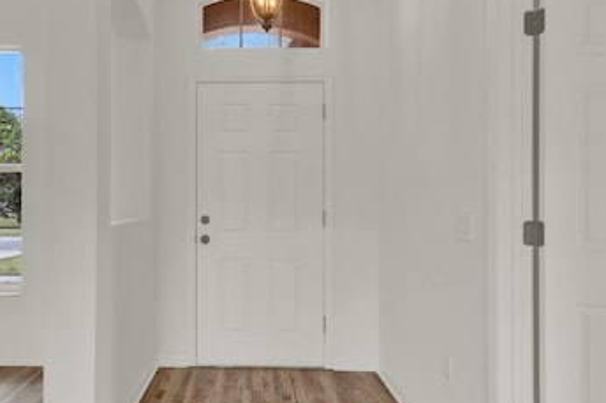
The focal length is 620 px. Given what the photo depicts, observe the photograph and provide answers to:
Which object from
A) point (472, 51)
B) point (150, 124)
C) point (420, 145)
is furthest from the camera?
point (150, 124)

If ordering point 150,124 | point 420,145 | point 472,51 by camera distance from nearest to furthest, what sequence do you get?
point 472,51, point 420,145, point 150,124

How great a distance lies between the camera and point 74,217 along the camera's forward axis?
263cm

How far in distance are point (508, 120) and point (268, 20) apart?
1.65m

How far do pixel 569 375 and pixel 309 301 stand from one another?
7.76 ft

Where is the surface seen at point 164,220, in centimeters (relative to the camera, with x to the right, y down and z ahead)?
(-101, 14, 441)

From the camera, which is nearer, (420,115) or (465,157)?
(465,157)

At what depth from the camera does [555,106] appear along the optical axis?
2.36 meters

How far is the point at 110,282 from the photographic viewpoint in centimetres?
291

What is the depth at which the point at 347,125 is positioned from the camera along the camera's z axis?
4577 millimetres

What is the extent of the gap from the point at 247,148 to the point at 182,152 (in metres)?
0.48

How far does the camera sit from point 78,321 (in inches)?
104

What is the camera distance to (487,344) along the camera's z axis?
2.48 m

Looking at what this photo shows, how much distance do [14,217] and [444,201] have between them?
123 inches

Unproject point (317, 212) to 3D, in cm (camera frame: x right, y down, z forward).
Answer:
(9, 8, 456)

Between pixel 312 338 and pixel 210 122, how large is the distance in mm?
1743

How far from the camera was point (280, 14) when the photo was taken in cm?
463

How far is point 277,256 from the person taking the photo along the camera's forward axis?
14.9ft

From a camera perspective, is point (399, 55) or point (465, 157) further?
point (399, 55)

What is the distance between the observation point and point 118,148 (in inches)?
162

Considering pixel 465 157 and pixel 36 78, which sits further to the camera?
pixel 36 78

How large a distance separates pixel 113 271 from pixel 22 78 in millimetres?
2229

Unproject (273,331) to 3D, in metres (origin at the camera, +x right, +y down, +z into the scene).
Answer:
(-0.22, 0.95, 4.52)
